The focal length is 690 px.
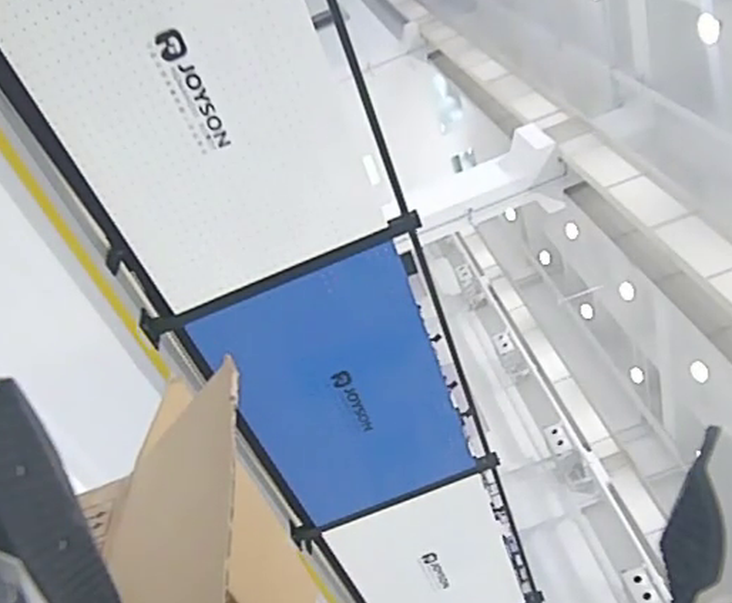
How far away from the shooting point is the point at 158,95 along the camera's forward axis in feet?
8.034

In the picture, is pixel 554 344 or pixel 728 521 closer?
pixel 728 521

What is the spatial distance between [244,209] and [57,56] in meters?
0.812

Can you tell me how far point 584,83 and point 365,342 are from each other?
5.064 meters

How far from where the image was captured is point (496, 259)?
8164mm

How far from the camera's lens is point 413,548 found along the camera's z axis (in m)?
3.972

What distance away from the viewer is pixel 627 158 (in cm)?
698.2

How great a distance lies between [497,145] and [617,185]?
4.843ft

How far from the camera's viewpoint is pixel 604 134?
7.076m

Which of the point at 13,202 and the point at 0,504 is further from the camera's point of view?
the point at 13,202

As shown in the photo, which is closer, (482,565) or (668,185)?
(482,565)

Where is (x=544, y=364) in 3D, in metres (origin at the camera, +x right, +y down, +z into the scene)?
(1.988, 0.704, 7.536)

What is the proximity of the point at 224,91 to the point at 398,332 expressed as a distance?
4.225ft

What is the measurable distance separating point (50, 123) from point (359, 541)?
2.730 meters

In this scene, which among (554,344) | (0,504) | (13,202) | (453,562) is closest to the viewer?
(0,504)

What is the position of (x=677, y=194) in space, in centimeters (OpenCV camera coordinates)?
(292.8, -100.3, 657.5)

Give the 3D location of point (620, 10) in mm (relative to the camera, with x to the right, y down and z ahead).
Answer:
(2179, -2488, 6175)

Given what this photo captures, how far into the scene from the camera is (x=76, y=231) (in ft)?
8.503

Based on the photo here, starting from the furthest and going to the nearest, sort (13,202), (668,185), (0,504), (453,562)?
(668,185) > (453,562) > (13,202) > (0,504)

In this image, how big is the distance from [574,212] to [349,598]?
16.917ft

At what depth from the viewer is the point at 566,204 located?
7.753 m

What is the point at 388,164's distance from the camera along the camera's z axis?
2.843m

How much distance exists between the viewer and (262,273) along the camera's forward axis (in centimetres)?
290.0
